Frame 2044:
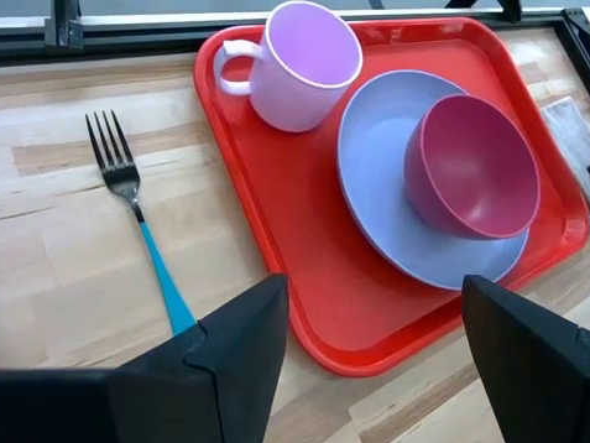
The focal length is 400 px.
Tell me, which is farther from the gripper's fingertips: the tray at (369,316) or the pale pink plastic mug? the pale pink plastic mug
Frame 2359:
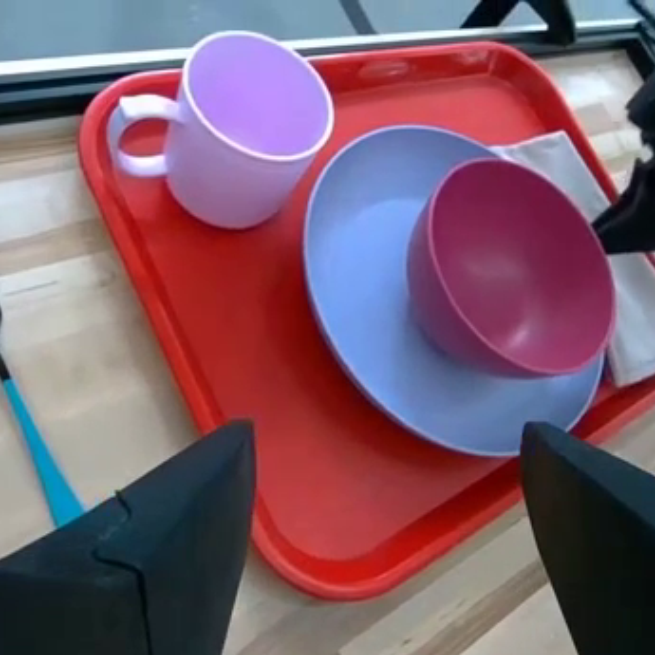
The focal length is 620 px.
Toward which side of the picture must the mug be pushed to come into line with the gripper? right
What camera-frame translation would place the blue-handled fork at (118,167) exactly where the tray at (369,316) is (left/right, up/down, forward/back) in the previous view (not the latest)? 20.7 centimeters to the right, 13.3 centimeters down and 6.1 centimeters forward
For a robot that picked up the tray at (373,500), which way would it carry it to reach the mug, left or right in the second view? left
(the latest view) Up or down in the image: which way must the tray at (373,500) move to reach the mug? up
